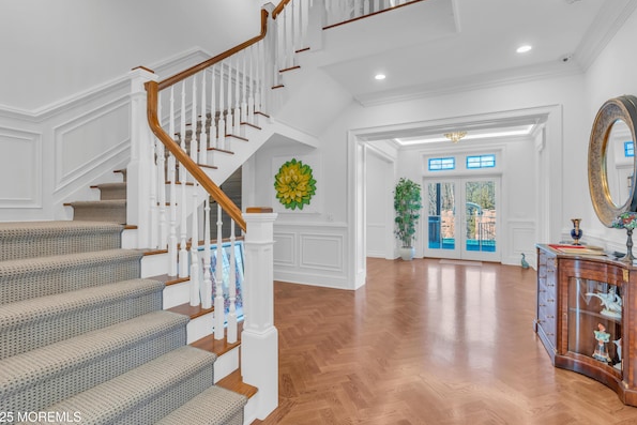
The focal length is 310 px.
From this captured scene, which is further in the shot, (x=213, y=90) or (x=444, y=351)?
(x=213, y=90)

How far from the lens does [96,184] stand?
3.27m

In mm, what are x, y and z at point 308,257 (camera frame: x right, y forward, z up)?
(-165, 5328, -759)

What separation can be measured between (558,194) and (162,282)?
4.31 metres

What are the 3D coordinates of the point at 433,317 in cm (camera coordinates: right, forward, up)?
(133, 367, -122)

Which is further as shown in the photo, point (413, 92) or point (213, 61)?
point (413, 92)

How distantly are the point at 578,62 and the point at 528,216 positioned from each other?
4.17 metres

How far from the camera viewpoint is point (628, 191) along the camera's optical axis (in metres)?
2.50

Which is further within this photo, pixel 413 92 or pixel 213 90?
pixel 413 92

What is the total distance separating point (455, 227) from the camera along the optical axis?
308 inches

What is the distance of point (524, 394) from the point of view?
2.19 meters

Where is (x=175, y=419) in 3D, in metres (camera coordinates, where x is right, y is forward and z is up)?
(-0.70, 1.55, -1.01)

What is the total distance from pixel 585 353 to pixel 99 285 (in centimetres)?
356

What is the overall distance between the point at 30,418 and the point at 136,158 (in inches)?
64.0

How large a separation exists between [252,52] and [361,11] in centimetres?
163

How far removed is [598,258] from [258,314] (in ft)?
8.23

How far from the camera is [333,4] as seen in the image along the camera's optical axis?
396 centimetres

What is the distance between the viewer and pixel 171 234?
86.7 inches

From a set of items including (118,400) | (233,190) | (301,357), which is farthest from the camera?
(233,190)

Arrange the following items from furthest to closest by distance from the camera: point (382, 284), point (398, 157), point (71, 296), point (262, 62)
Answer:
point (398, 157) → point (382, 284) → point (262, 62) → point (71, 296)

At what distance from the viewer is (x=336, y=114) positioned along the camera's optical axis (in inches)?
198

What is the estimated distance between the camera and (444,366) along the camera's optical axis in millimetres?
2546

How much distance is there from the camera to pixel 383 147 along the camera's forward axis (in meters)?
7.18
